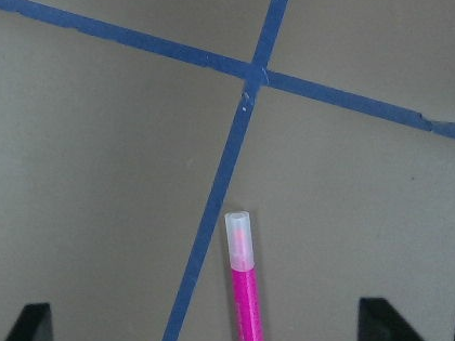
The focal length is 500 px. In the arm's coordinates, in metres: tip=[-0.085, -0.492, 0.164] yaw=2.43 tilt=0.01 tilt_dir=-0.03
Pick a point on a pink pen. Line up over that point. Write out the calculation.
Pink pen: at (238, 227)
Going straight down, the gripper lands at: (185, 191)
Offset right in the image ≈ 0.032 m
Offset up in the image ≈ -0.021 m
Image right, in the arm's axes = (cos(yaw), sin(yaw)) = (cos(2.43), sin(2.43)) = (-0.757, 0.653)
Image up, in the arm's axes = (-sin(yaw), cos(yaw)) = (-0.653, -0.757)
Move = offset right · image right + offset up · image up = 0.032 · (-0.757, 0.653) + (-0.021) · (-0.653, -0.757) = (-0.011, 0.037) m
Target = tip + move = (-0.085, -0.492) + (-0.011, 0.037) = (-0.096, -0.455) m
Length of the move = √((-0.011)² + 0.037²) = 0.039 m
Already lined up (within 0.02 m)? 0.039 ≥ 0.02, so no
